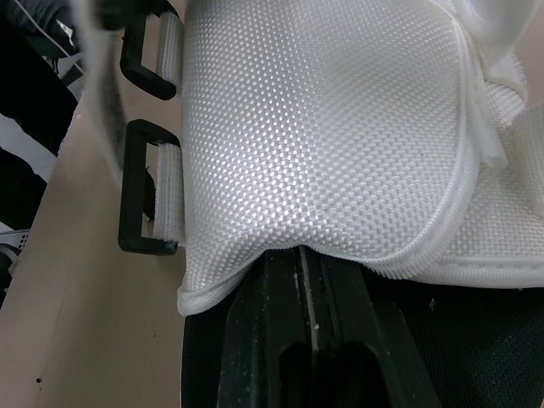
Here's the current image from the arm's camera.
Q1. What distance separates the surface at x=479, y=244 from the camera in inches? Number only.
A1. 3.0

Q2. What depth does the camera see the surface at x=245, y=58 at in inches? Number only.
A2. 3.3

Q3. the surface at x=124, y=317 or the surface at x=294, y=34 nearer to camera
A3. surface at x=294, y=34

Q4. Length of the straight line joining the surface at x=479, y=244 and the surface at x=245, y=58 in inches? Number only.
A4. 2.7

